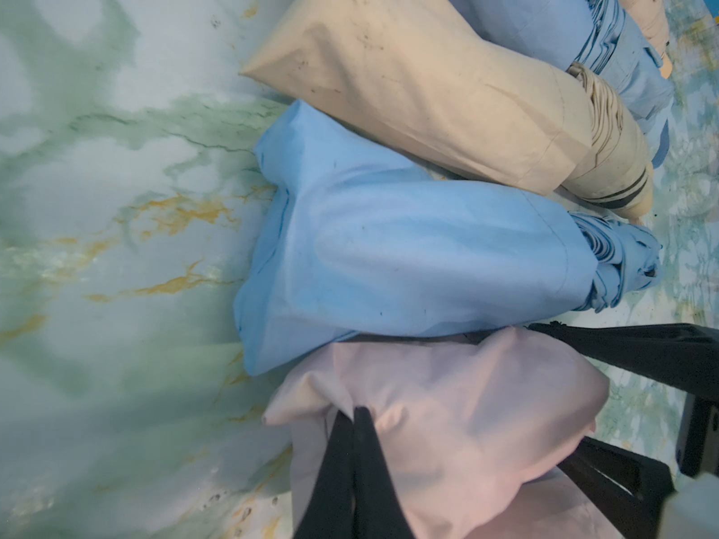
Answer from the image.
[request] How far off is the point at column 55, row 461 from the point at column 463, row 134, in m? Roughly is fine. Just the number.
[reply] 0.17
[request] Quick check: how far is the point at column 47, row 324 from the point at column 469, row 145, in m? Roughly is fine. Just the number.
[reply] 0.16
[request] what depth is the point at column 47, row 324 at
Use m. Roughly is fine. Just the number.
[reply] 0.08
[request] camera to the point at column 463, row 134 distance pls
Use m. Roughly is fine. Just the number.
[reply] 0.13
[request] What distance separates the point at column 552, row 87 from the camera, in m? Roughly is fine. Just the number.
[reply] 0.14
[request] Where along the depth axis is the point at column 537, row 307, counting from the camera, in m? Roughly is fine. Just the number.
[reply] 0.14
